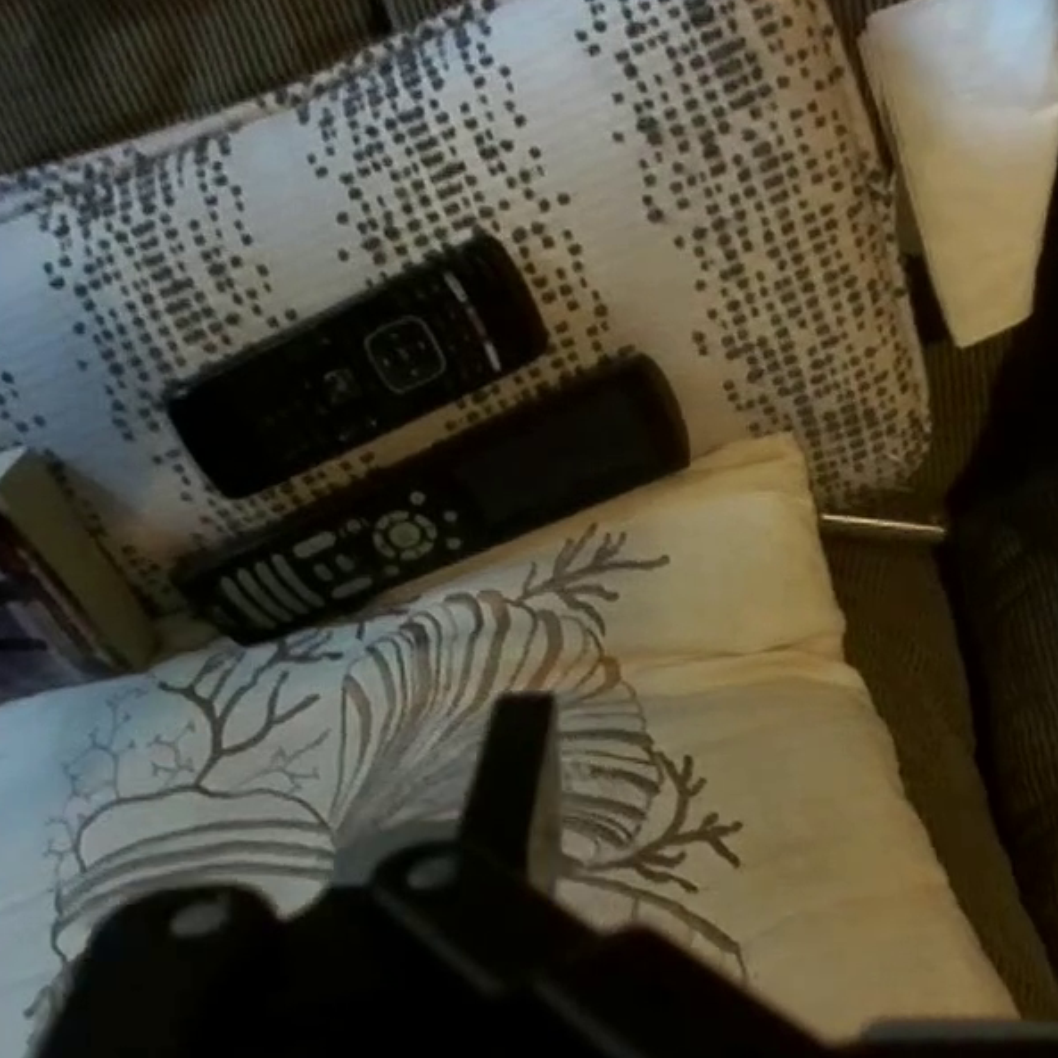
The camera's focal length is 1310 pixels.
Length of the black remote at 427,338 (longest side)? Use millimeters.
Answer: around 157 mm
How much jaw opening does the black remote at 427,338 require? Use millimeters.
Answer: Just about 53 mm.
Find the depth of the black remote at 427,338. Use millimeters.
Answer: Around 519 mm.
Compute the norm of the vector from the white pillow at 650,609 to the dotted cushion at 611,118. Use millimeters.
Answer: I get 201 mm.
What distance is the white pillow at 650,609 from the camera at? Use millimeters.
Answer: It's about 564 mm away.
